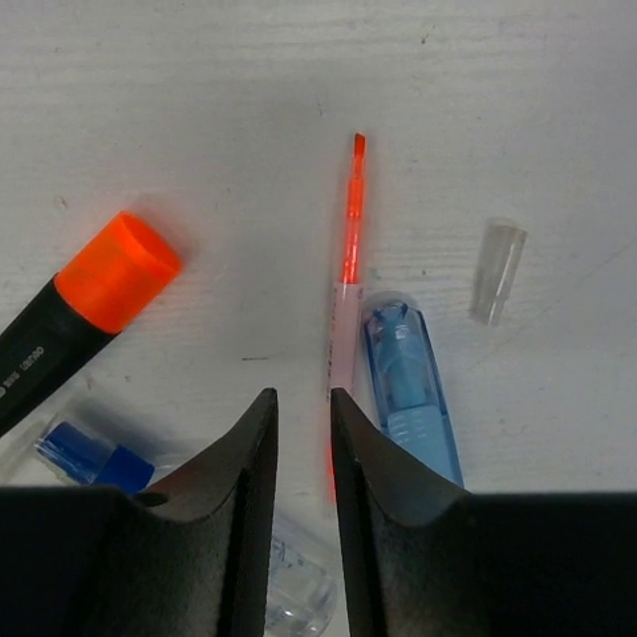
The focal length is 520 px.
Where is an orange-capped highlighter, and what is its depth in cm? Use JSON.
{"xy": [122, 268], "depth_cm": 15.9}
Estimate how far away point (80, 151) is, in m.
0.162
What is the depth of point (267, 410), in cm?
12.5
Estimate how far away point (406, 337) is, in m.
0.173
